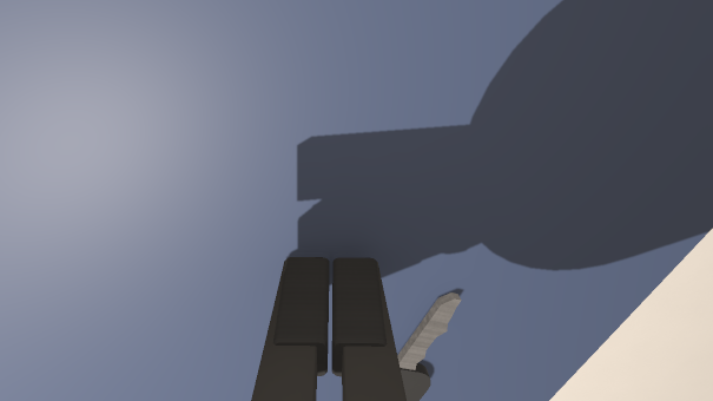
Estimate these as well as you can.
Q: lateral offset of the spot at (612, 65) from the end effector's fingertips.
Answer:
right: 5.9cm
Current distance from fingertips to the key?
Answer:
3.9cm
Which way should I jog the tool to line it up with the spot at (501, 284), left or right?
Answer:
right
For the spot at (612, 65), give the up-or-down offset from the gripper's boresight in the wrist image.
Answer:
up: 4.9cm
